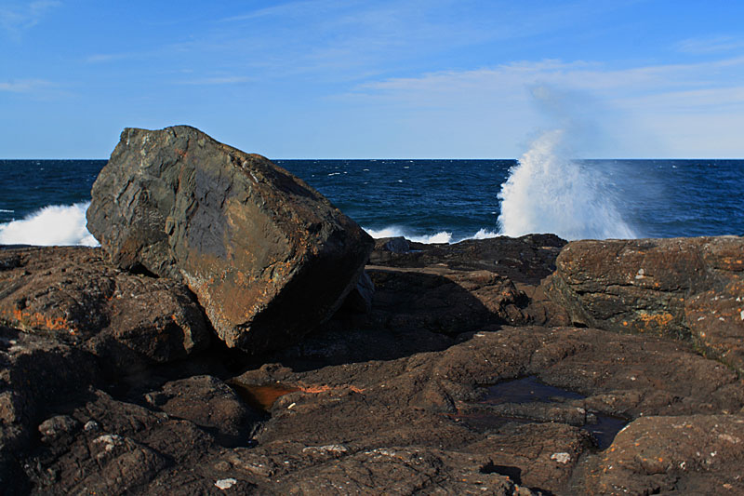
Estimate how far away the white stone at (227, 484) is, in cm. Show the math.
Opposite edges: (214, 485), (237, 481)
Physical size ≈ 12.6 cm
Size in the image = √((237 − 214)² + (485 − 481)²) = 23 px
Focal length ≈ 590 px
Distance = focal length × physical size ÷ size in the image = 590 × 12.6 ÷ 23 = 323.2 cm
